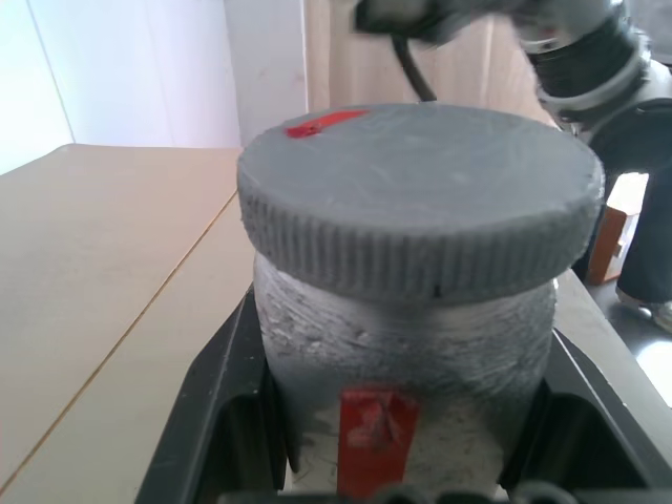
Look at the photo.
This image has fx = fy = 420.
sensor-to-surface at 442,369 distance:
5 cm
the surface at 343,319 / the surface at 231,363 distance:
2 cm
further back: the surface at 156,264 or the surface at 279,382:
The surface at 156,264
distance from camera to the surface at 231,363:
6 cm
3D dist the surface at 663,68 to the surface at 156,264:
42 cm
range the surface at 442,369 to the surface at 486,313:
1 cm
